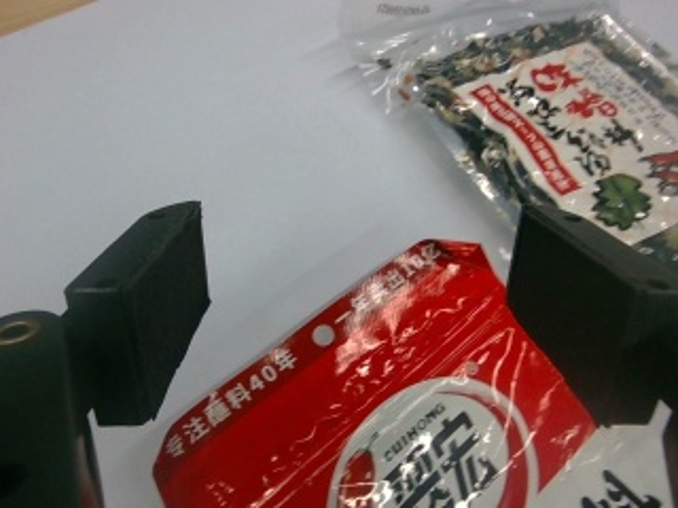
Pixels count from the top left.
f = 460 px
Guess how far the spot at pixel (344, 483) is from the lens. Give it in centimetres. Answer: About 16 centimetres.
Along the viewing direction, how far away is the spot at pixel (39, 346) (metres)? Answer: About 0.06 metres.
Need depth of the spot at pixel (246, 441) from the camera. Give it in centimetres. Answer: About 16 centimetres.
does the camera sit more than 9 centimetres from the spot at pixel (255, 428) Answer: Yes.
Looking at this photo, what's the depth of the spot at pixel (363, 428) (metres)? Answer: About 0.17 metres.
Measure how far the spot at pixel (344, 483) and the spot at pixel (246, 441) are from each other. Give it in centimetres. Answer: About 4 centimetres.
